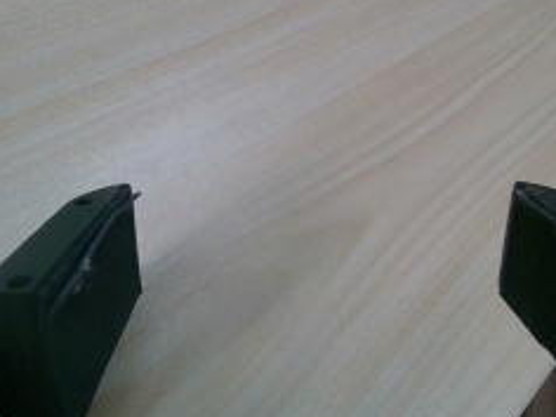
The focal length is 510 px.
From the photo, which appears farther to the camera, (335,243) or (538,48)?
(538,48)

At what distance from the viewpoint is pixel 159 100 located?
0.147 metres

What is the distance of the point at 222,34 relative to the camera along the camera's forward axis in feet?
0.537

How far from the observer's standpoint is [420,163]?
173 millimetres

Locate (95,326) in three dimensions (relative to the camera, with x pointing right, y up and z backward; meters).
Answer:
(-0.028, -0.018, -0.078)

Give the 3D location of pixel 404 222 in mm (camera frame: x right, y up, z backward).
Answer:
(39, -4, -161)

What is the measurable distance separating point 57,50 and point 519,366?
16.4cm

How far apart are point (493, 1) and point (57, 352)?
0.228 meters

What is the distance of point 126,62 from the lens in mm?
148

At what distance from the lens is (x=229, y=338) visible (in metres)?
0.130

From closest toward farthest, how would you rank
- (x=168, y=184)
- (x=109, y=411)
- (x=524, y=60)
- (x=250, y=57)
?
(x=109, y=411) → (x=168, y=184) → (x=250, y=57) → (x=524, y=60)

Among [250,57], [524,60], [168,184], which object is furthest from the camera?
[524,60]

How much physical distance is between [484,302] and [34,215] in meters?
0.131

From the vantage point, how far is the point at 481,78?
19.9cm

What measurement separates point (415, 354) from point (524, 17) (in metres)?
0.166

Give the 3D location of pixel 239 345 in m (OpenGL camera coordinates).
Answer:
(-0.010, -0.034, -0.130)

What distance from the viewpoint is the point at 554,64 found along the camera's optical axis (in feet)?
0.722

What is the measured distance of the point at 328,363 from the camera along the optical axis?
136 millimetres

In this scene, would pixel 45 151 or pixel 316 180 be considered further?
pixel 316 180

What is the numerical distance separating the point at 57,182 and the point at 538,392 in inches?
5.95

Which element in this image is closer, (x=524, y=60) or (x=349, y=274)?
(x=349, y=274)

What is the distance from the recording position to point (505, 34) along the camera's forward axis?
216 millimetres

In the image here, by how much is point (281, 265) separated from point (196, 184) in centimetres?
3.2
